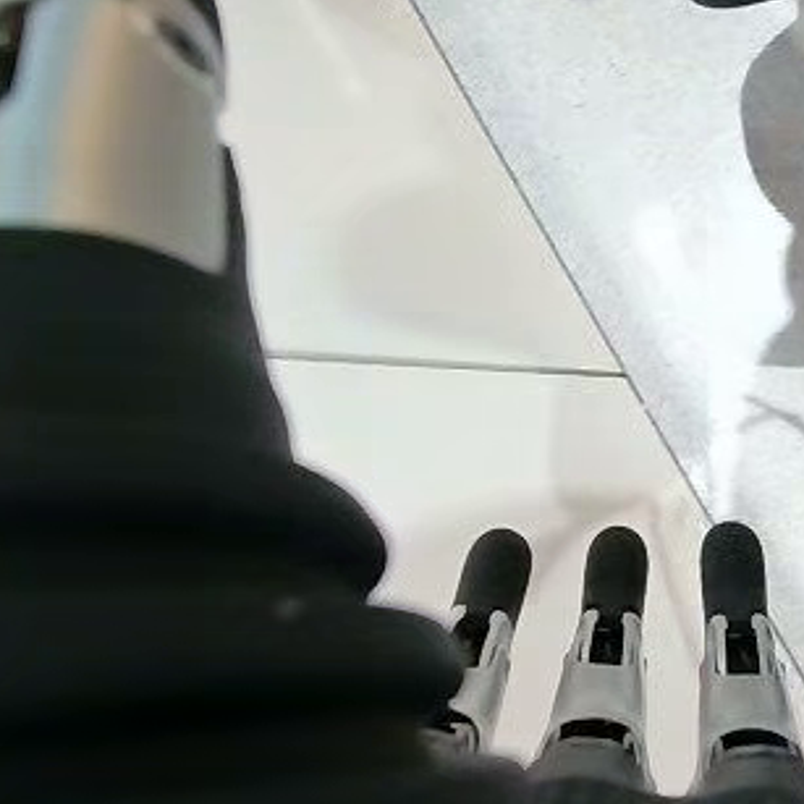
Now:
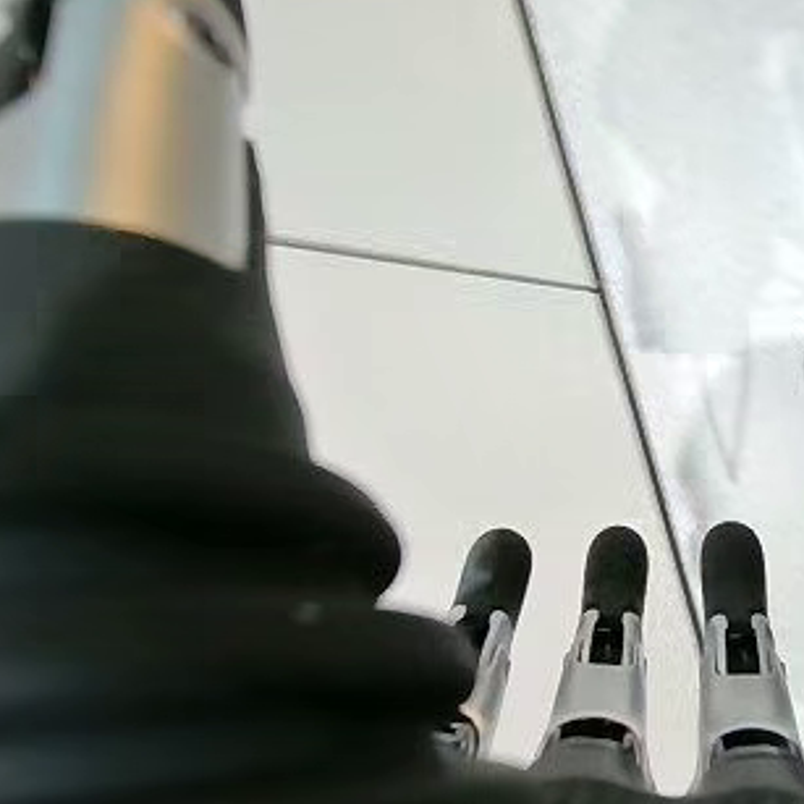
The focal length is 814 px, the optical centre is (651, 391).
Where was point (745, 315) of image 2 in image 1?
[778, 370]
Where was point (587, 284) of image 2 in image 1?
[613, 370]
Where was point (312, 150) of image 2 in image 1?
[363, 281]
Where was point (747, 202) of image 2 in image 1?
[750, 263]
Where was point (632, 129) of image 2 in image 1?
[621, 225]
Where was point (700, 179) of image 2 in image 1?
[698, 253]
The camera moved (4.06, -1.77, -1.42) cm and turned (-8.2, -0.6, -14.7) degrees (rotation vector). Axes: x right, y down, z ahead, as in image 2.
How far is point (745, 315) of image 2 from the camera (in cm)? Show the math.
In image 1: (778, 370)
Lens distortion: small
Corrected for the turn = (778, 370) rotated by (8.2, 0.6, 14.7) degrees = (804, 288)
Shift in x = 804 - 745 = 59 px
Pixels from centre = 804 - 651 = 153 px
Depth = (focal length * move right - pixels from centre * move ahead) / shift = (814 * 4.06 - 153 * (-1.42)) / 59 = (3304.84 - (-217.26)) / 59 = 3522.1 / 59 = 59.7 cm
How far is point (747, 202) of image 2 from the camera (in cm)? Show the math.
In image 1: (750, 263)
Lens distortion: small
Corrected for the turn = (750, 263) rotated by (8.2, 0.6, 14.7) degrees = (807, 173)
Shift in x = 807 - 747 = 60 px
Pixels from centre = 807 - 651 = 156 px
Depth = (focal length * move right - pixels from centre * move ahead) / shift = (814 * 4.06 - 156 * (-1.42)) / 60 = (3304.84 - (-221.52)) / 60 = 3526.36 / 60 = 58.8 cm
